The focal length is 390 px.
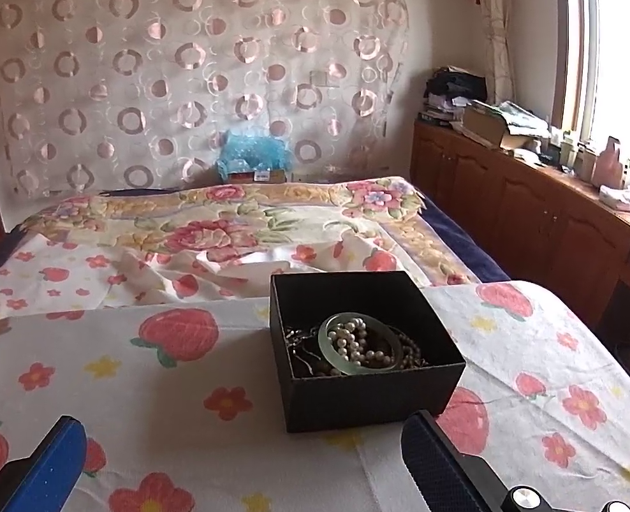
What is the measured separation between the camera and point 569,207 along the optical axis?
1.287 m

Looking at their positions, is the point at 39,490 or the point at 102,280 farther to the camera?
the point at 102,280

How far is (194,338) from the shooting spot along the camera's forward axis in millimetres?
337

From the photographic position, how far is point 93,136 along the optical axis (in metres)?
1.756

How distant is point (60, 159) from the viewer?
1743 mm

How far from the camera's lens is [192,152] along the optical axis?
1.987m

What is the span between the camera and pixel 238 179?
1.894 metres

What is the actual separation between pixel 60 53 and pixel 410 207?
181.3 cm

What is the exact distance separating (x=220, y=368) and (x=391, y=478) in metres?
0.164

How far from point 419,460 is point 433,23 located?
249.5cm

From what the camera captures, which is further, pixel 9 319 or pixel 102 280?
pixel 102 280

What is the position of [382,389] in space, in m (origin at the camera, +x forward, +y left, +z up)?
(0.250, -0.047, -0.087)

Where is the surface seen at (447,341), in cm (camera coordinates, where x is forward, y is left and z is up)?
(28.3, -10.3, -6.1)

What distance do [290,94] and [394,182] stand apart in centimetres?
86.8

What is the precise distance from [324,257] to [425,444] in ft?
3.071

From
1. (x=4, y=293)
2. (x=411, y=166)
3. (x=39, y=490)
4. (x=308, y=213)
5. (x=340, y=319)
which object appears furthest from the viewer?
(x=411, y=166)

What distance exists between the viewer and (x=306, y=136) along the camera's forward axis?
2125 millimetres

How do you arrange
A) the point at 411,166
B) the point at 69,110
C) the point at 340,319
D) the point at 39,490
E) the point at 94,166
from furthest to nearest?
the point at 411,166
the point at 94,166
the point at 69,110
the point at 340,319
the point at 39,490

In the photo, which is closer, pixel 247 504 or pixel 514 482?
pixel 247 504

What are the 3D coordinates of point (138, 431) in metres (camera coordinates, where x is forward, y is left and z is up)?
(0.240, 0.124, -0.125)

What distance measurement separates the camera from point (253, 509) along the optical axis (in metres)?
0.201

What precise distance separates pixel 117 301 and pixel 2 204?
5.405 feet

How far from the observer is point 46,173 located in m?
1.741
